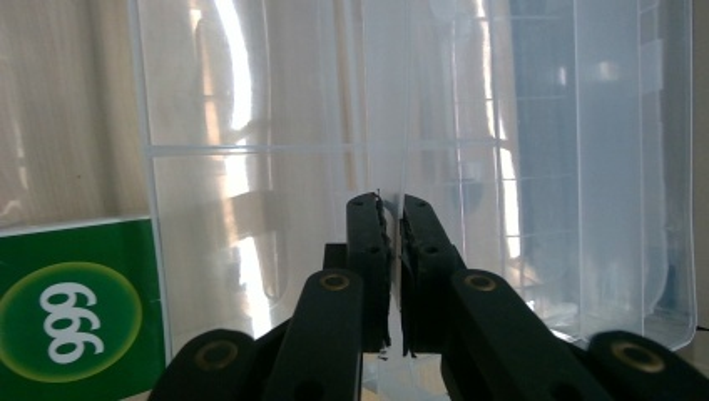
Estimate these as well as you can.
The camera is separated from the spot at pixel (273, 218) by 28.1cm.
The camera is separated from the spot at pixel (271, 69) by 27.6cm.
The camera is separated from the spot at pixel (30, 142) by 21.1cm.
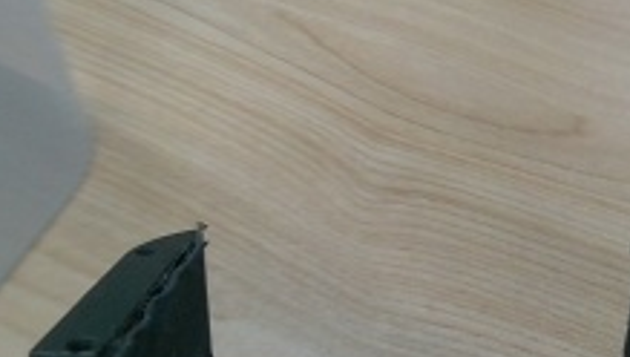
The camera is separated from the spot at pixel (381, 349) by 13.6cm.
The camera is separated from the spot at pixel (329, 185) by 16.2cm.
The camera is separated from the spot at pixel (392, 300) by 14.3cm.
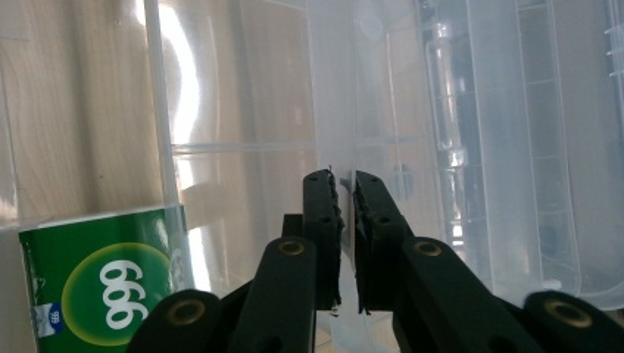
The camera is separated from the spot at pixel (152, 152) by 25.2cm.
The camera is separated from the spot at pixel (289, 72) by 33.1cm.
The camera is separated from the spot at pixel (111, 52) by 24.0cm.
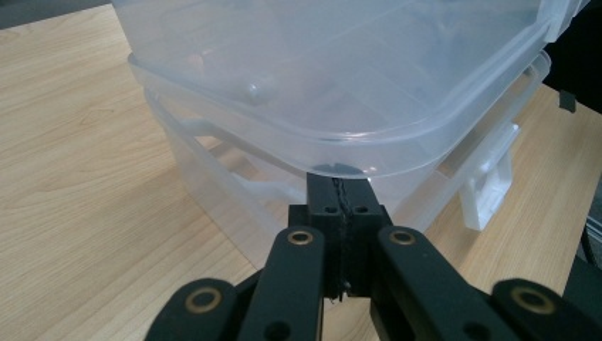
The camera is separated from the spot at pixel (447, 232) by 27.5cm.
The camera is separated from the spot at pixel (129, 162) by 27.3cm.
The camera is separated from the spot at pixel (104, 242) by 23.0cm.
